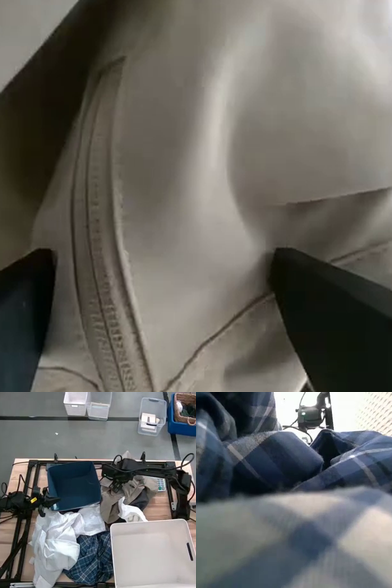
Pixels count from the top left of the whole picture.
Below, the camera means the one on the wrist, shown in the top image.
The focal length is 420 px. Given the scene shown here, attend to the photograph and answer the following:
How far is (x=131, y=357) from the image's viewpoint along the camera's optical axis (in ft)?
0.299

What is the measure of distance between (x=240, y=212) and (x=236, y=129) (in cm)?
2.0

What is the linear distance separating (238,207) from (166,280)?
25mm

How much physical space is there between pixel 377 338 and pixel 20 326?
6.4cm

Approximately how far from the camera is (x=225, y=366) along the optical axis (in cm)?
11.1

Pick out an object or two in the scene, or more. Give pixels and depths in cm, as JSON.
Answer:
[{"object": "beige-khaki cotton garment", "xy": [135, 132], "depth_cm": 9.0}]

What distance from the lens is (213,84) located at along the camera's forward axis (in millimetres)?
90

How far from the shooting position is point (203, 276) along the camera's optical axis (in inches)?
3.87

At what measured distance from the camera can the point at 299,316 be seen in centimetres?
9.7

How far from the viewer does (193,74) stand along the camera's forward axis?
0.292ft

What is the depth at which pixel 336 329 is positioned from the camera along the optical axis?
85mm

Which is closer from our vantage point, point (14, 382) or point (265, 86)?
point (14, 382)

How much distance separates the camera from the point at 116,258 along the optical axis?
88 millimetres

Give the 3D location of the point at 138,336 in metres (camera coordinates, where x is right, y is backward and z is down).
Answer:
(-0.013, -0.091, 0.031)

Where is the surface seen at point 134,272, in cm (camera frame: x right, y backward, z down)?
(-1.4, -9.1, 1.7)

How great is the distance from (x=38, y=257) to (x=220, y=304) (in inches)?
1.80
